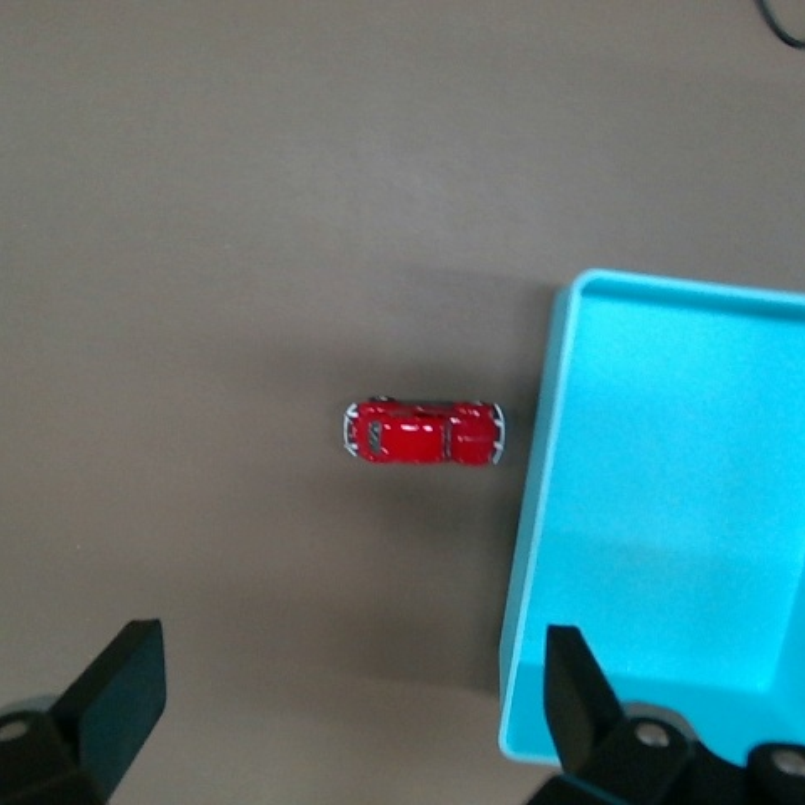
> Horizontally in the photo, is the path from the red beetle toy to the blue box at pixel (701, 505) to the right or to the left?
right
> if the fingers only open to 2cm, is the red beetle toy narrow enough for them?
No
